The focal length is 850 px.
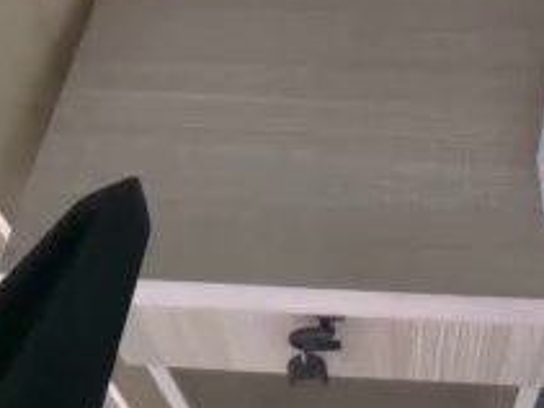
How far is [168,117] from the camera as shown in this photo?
0.536 metres

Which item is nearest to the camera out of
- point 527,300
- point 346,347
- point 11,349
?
point 11,349

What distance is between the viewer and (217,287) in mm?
466

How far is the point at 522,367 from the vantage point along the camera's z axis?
542mm

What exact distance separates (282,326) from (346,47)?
0.184 metres

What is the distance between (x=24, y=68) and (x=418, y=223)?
0.856ft

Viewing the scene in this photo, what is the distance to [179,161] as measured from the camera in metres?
0.514

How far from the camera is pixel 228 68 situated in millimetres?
557

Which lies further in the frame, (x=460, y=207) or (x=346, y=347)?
(x=346, y=347)

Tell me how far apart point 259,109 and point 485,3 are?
17.4 centimetres

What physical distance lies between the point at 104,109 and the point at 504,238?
0.254m

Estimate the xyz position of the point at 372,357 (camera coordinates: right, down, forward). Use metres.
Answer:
(0.065, 0.099, 0.543)

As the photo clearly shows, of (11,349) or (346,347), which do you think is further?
(346,347)

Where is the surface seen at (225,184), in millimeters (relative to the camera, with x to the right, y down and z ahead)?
(-25, -10, 501)

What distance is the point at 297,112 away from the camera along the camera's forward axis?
1.734 feet

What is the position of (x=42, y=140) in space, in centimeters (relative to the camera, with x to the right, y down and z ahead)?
(-14.5, -3.9, 58.0)

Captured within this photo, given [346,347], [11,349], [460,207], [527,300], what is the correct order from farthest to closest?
[346,347] → [460,207] → [527,300] → [11,349]

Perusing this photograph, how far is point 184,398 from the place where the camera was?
27.20 inches

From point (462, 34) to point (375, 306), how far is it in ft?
0.672

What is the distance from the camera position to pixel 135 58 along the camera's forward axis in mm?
568

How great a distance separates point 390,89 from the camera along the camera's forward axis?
0.533 metres

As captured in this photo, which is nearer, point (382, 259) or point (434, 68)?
point (382, 259)

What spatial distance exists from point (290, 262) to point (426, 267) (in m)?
0.074
